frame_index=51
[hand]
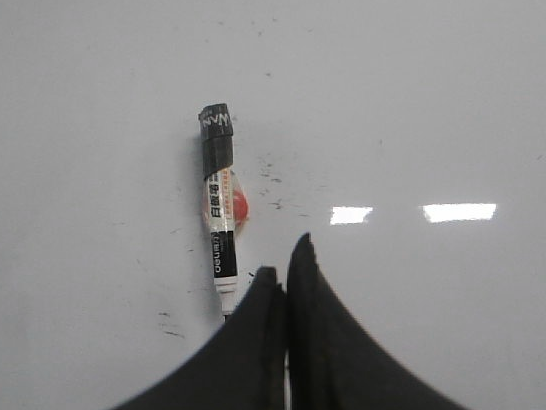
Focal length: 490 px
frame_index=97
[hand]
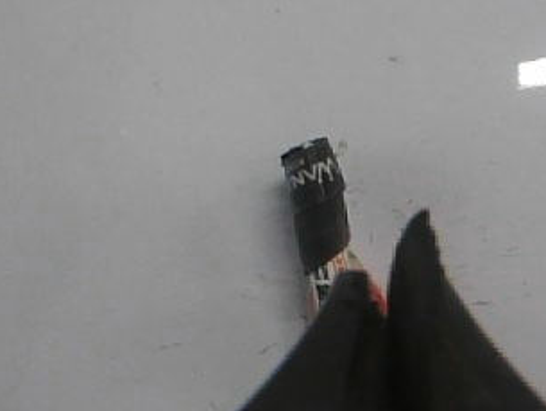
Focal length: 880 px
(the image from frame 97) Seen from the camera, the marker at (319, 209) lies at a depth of 31 cm.
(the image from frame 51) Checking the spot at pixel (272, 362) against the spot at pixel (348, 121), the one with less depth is the spot at pixel (272, 362).
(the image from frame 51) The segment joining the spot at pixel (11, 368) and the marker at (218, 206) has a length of 17 cm.
